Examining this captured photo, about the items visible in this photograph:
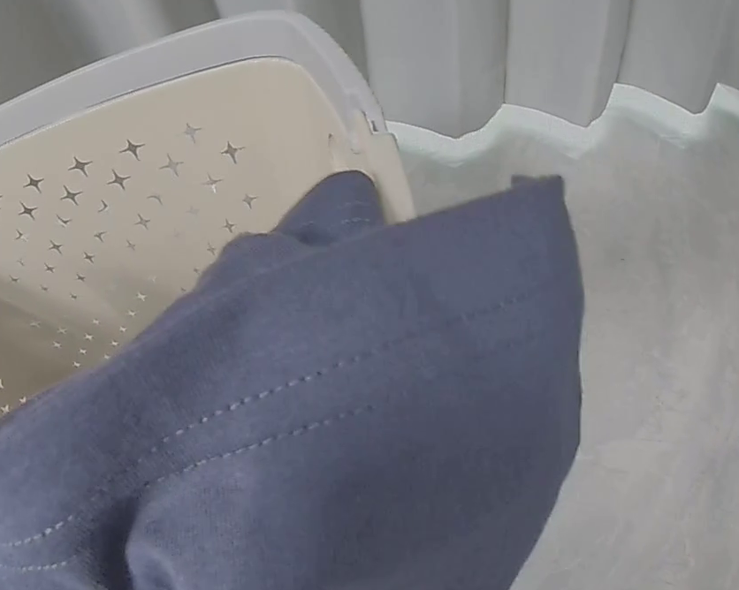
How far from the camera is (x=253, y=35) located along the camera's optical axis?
0.760 ft

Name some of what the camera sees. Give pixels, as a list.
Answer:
- blue garment [258,450]

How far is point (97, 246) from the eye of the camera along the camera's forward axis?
0.316 meters

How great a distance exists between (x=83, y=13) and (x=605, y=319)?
2.389ft

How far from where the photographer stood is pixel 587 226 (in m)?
0.626

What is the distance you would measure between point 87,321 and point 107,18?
1.340 ft

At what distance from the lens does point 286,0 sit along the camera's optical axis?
512 mm

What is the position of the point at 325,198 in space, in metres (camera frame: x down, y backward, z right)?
(-0.025, -0.121, -0.010)

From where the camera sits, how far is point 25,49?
46.9 centimetres

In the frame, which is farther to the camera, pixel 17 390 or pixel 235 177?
pixel 17 390

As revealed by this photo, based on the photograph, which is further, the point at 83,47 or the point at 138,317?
the point at 83,47

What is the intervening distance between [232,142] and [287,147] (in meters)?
0.037

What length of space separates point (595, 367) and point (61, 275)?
0.529 meters

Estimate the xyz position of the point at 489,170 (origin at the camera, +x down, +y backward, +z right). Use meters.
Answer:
(-0.180, -0.704, 0.178)

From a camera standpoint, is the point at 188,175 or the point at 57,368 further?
the point at 57,368

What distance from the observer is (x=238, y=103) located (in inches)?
10.17

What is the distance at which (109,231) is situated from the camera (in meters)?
0.309

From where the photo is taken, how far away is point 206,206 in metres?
0.311
